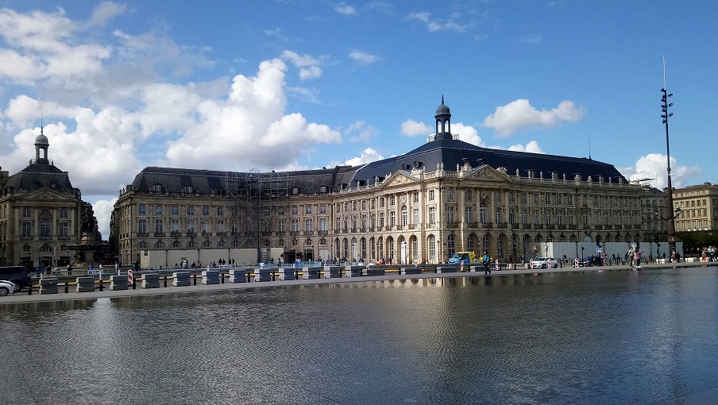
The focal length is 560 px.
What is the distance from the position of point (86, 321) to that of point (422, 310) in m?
11.0

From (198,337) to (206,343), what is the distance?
1.09 m

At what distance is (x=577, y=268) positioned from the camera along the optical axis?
5667 centimetres

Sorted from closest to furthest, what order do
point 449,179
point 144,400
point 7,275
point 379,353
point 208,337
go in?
point 144,400, point 379,353, point 208,337, point 7,275, point 449,179

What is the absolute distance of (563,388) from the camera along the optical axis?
844 centimetres

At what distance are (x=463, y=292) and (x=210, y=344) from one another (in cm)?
1707

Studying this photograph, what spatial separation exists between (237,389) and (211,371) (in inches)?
59.4

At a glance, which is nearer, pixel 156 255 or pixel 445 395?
pixel 445 395

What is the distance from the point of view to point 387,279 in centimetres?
4166

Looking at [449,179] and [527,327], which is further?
[449,179]

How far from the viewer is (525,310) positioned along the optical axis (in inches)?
751

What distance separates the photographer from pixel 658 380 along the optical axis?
8.86 meters

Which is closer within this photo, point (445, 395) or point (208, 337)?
point (445, 395)

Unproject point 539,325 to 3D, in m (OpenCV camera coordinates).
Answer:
(4.81, 3.31, 15.13)

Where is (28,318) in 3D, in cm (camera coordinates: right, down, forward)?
(-1139, 399, 1873)

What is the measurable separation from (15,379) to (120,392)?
7.66 ft

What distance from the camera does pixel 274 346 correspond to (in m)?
12.3

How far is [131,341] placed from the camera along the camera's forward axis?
1330cm

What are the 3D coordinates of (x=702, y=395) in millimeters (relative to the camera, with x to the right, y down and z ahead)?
(4813, 2713, 8029)

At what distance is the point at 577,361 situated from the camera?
34.1ft

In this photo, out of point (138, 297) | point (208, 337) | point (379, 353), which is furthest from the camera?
point (138, 297)

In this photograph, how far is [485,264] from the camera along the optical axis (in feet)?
151

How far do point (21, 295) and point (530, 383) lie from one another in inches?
1143
